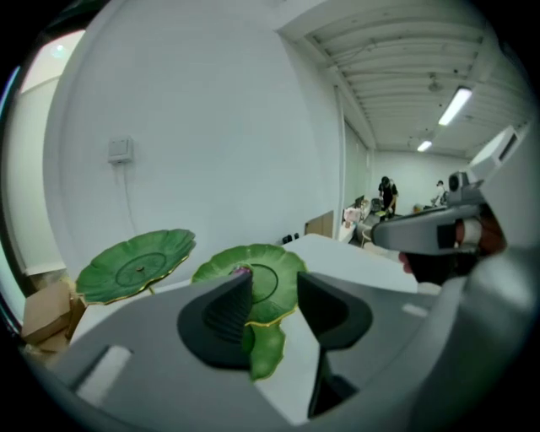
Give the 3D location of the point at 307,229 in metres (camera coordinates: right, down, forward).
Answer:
(0.330, 0.157, 1.092)

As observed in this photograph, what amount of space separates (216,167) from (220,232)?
0.984 ft

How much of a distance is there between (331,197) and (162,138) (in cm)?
153.3

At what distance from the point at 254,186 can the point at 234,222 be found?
0.217 metres

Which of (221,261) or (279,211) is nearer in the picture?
(221,261)

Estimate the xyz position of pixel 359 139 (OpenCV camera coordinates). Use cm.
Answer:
(258.0, -208.8, 296.3)

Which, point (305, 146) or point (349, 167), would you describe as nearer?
point (305, 146)

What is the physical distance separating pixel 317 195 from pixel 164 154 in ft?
3.798

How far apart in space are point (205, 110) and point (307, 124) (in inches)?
32.08

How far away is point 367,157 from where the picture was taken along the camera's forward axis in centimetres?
406.8

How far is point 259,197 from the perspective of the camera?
0.704 m

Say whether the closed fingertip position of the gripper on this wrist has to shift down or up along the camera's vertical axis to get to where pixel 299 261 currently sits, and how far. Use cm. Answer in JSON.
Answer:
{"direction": "down", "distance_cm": 4.4}

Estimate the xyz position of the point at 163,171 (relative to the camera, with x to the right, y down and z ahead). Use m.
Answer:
(-0.400, -0.149, 0.382)

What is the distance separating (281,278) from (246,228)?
0.486 metres

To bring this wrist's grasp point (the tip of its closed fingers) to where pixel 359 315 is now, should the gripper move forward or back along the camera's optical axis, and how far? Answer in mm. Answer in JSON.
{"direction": "back", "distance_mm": 73}

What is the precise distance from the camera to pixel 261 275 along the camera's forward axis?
0.227 meters

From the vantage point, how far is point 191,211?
1.578 ft

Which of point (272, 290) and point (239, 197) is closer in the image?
point (272, 290)

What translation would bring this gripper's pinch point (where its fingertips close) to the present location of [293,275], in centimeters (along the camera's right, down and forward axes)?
(3.3, 6.0, 9.9)

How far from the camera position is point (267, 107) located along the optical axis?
24.77 inches

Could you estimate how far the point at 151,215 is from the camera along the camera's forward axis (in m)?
0.377

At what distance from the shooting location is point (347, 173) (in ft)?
7.782

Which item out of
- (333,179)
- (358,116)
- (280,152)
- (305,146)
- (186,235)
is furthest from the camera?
(358,116)

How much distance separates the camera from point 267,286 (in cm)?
19.8

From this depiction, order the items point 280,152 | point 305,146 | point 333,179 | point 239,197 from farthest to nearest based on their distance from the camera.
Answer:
point 333,179 > point 305,146 > point 280,152 > point 239,197

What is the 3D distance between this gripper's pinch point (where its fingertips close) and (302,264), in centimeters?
13.1

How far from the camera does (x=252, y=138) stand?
61.1 cm
